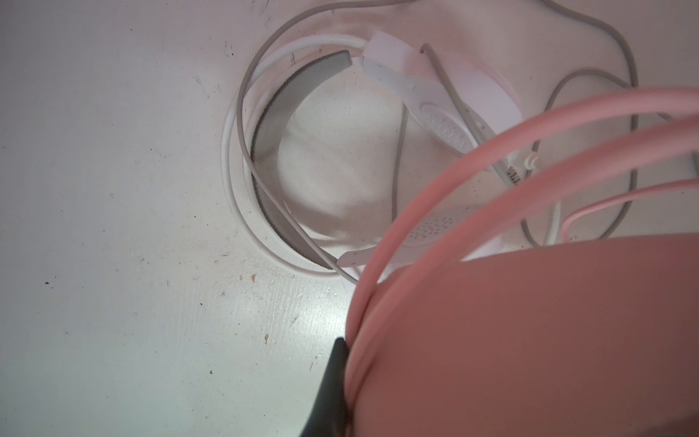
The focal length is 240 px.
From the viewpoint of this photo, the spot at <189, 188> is 0.232 metres away.
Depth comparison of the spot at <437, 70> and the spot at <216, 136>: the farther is the spot at <216, 136>.
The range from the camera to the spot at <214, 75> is 0.219 metres.
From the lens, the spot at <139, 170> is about 0.227 metres away.
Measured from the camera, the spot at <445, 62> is 0.145 metres away.
